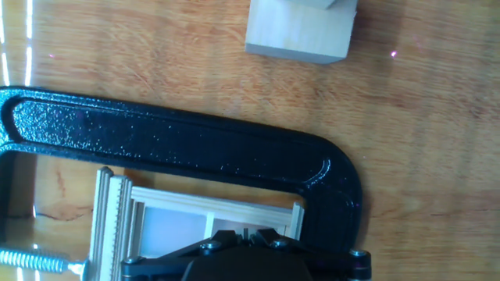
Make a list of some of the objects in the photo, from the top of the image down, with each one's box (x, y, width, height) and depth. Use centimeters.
- white wooden block: [245, 0, 112, 64], 19.8 cm
- miniature wooden window frame: [89, 167, 215, 114], 25.1 cm

